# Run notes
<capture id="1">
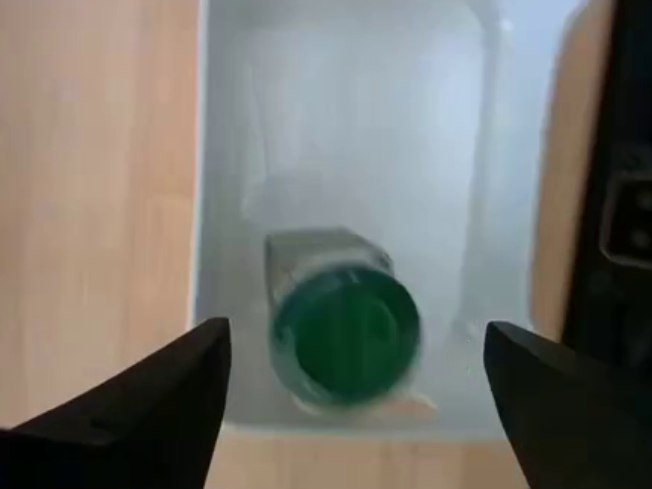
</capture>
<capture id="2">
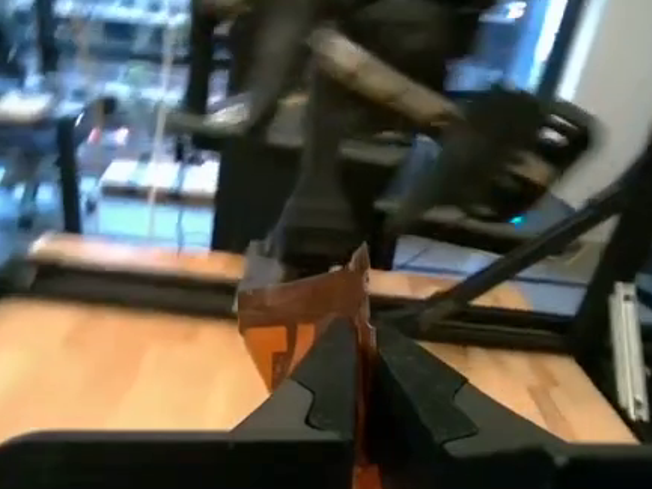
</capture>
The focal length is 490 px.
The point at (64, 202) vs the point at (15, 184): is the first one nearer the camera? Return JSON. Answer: {"estimate": true}
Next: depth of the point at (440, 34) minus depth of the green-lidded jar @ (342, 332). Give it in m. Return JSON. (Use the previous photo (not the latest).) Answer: {"estimate_m": 0.11}
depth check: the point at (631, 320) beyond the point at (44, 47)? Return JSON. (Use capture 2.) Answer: {"estimate": false}
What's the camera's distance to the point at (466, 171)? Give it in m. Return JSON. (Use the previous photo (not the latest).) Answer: {"estimate_m": 0.26}
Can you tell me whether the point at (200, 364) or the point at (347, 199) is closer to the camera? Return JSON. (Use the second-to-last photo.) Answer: {"estimate": "point at (200, 364)"}
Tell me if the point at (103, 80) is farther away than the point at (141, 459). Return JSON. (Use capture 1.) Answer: {"estimate": true}
